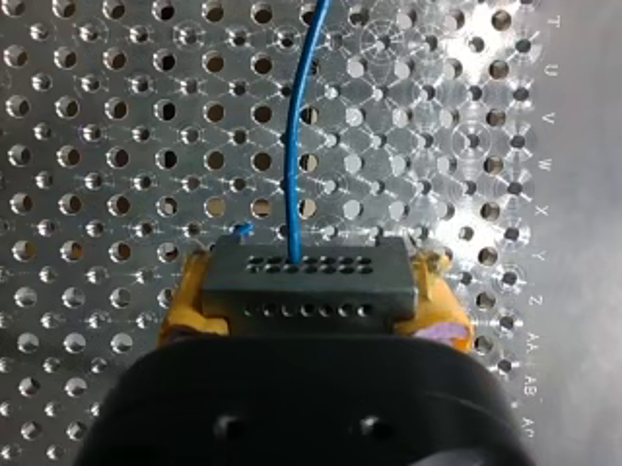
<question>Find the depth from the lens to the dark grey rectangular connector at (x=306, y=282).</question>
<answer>117 millimeters.</answer>
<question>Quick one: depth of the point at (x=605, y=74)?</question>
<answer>258 millimeters.</answer>
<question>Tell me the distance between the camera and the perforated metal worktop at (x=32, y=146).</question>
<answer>245 millimeters.</answer>
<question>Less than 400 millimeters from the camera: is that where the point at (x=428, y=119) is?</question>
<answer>Yep.</answer>
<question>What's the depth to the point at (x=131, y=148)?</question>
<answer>248 millimeters.</answer>
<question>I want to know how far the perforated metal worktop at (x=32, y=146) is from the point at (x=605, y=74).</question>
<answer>249 millimeters.</answer>
